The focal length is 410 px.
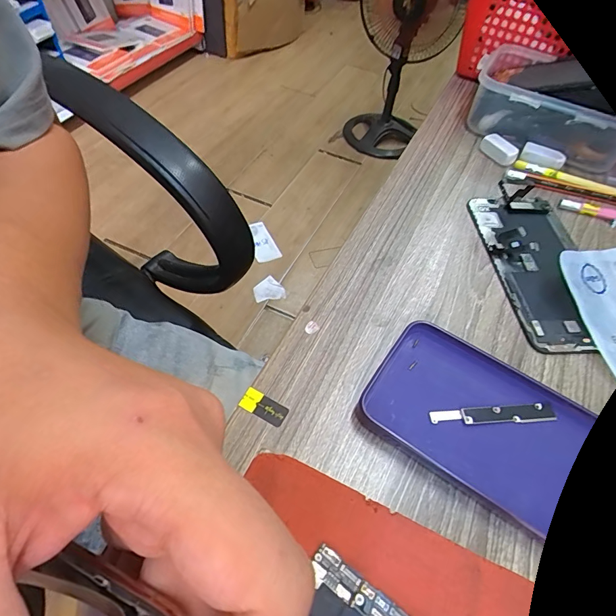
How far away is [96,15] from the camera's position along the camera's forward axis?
1781 mm

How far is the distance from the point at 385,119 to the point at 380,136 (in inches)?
2.36

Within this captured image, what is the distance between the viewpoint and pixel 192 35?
1.959 meters

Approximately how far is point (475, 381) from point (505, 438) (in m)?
0.031

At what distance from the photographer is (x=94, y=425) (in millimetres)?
92

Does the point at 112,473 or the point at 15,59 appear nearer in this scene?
the point at 112,473

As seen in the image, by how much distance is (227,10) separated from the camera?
1850mm

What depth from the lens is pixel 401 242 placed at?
11.18 inches

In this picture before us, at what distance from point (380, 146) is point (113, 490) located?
5.379ft

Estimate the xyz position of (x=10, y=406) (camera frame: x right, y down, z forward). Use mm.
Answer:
(-71, 24, 97)

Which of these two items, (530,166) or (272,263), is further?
(272,263)

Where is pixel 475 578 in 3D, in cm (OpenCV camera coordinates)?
(5.7, 9.1, 13.7)

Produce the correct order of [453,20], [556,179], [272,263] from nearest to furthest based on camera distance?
[556,179] < [453,20] < [272,263]

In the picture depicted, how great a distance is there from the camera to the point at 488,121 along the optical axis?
1.152 ft

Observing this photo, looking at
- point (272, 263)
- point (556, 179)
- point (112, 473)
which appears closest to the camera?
point (112, 473)

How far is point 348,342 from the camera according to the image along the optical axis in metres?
0.235

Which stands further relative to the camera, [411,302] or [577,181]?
[577,181]

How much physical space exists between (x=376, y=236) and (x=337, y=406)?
0.130 m

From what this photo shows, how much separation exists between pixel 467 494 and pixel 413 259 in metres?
0.148

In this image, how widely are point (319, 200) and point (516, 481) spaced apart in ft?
4.174

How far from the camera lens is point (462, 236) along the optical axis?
29.2 centimetres

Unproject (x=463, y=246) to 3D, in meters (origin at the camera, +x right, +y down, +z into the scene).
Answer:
(0.109, -0.043, 0.285)

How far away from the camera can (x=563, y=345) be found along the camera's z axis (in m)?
0.239
